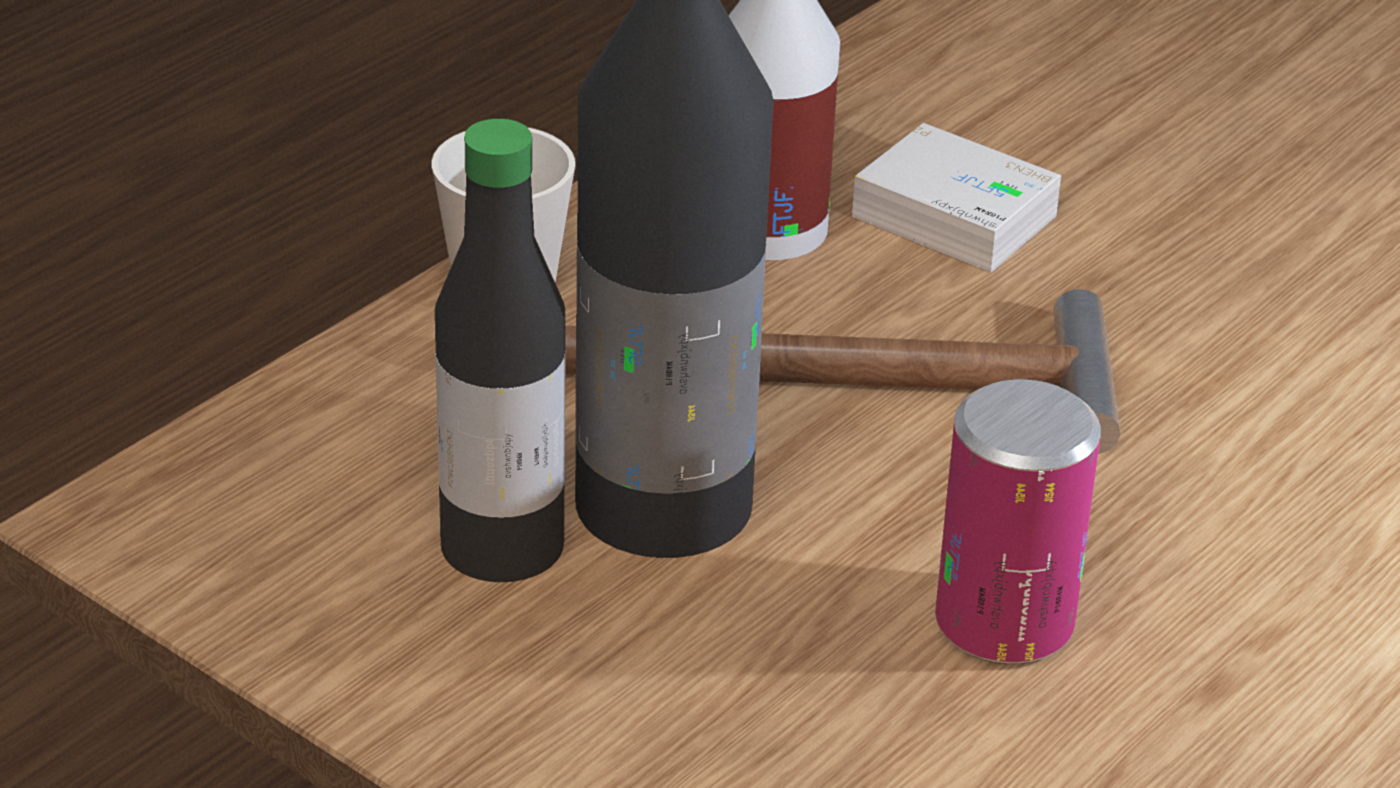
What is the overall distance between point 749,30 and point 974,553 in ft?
1.199

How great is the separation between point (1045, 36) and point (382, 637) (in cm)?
68.3

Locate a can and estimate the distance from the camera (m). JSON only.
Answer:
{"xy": [1016, 520], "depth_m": 1.381}

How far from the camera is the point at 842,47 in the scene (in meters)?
1.892

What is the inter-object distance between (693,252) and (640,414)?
0.095m

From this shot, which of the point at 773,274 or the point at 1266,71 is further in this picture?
the point at 1266,71

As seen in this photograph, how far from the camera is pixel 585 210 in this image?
1402mm

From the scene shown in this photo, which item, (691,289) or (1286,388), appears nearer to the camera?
(691,289)

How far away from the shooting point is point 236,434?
5.117 feet

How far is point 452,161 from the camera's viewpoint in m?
1.640

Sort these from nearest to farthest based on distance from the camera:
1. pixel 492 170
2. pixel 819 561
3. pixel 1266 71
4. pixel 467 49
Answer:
pixel 492 170
pixel 819 561
pixel 1266 71
pixel 467 49

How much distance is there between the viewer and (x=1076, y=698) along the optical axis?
55.85 inches

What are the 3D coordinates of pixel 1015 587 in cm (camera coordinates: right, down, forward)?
(14.4, 8.8, 140.3)

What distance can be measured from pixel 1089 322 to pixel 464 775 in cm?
44.8

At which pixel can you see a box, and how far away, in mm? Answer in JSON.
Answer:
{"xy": [956, 197], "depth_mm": 1706}

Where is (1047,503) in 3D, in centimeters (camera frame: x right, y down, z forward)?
(15.5, 4.9, 137.6)

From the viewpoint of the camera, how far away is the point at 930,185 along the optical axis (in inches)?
67.51

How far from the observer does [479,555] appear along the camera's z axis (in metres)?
1.464

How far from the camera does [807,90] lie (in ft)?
5.386
